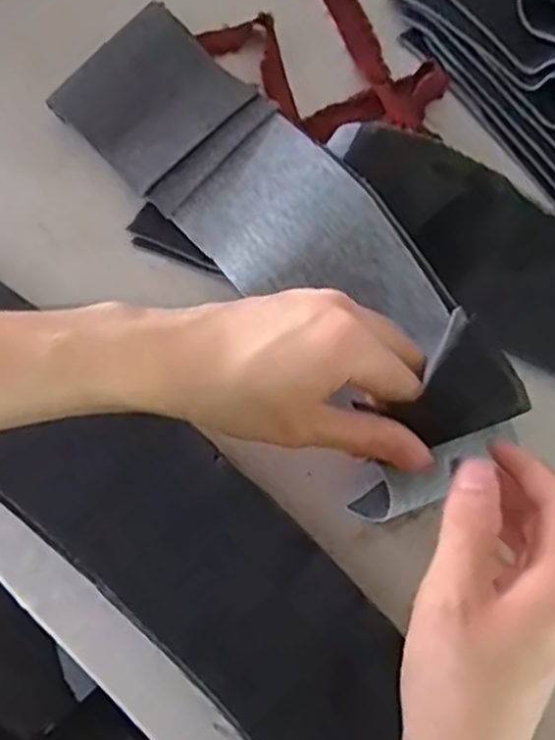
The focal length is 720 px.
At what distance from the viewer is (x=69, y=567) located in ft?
1.24

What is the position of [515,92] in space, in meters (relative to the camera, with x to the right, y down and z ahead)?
(0.139, -0.162, 0.423)

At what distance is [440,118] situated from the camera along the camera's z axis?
0.43 m

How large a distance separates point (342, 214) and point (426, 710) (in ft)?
0.79

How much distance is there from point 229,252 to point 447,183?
0.409 feet

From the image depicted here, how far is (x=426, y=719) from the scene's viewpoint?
0.843ft

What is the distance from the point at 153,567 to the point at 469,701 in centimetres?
16.5

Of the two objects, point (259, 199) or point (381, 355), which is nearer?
point (381, 355)

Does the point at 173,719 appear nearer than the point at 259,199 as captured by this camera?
Yes

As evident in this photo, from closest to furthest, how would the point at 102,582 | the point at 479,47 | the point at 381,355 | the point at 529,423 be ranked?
the point at 381,355 → the point at 102,582 → the point at 529,423 → the point at 479,47

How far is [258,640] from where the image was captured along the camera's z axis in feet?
1.15

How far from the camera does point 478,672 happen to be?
0.25 m

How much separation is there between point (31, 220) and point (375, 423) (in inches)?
9.80

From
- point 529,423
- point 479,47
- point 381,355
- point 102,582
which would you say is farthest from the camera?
point 479,47

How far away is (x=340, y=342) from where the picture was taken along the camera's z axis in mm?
290

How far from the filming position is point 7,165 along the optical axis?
0.43 metres

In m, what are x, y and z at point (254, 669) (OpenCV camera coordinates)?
(-0.011, 0.146, 0.346)

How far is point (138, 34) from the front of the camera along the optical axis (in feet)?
1.40

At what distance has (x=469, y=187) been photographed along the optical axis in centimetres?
39.7

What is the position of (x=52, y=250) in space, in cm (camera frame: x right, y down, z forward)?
(-13.3, -7.0, 42.1)

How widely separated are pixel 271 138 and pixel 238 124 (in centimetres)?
2.2

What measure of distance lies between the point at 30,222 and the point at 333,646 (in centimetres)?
29.3

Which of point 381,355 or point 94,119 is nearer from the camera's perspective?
point 381,355
